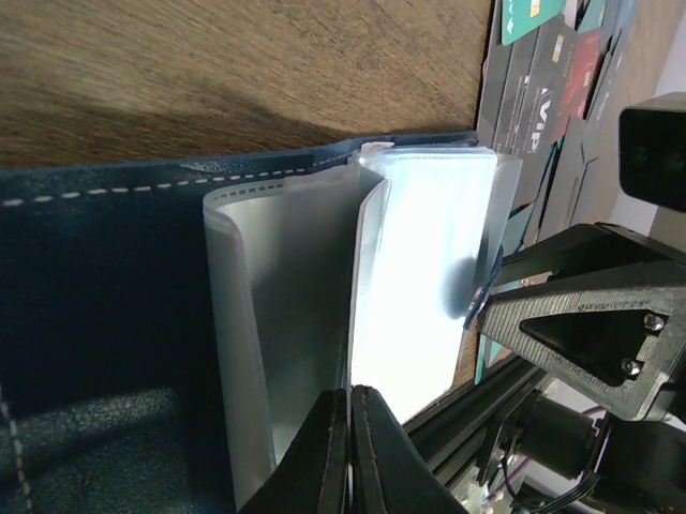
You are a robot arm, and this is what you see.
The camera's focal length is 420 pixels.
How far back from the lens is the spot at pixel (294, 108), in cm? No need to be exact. Roughly 9 cm from the viewpoint.
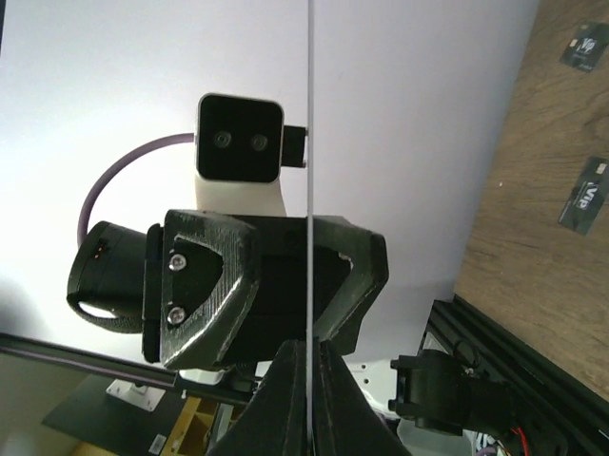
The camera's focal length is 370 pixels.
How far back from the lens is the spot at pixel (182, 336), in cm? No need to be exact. Roughly 14 cm from the viewpoint.
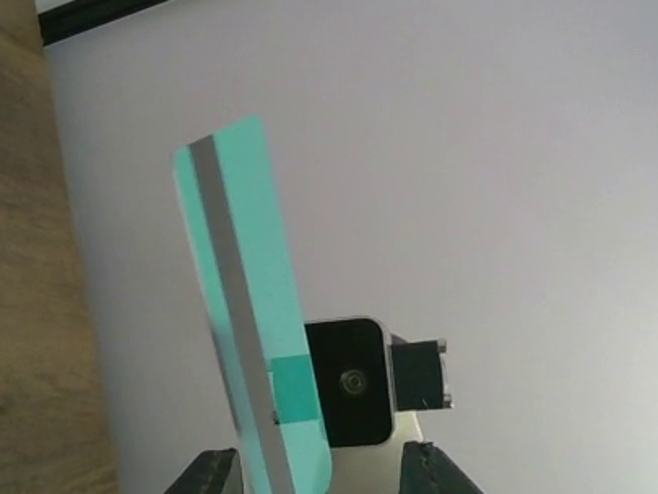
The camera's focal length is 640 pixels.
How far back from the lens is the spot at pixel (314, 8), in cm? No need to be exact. Roughly 80 cm from the viewpoint.
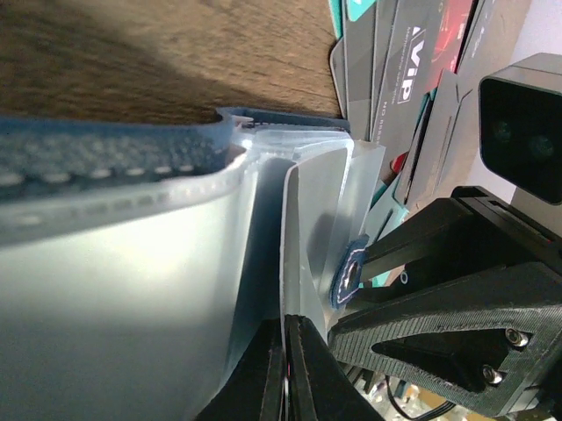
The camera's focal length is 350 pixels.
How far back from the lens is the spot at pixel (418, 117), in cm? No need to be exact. Roughly 19 cm from the viewpoint.
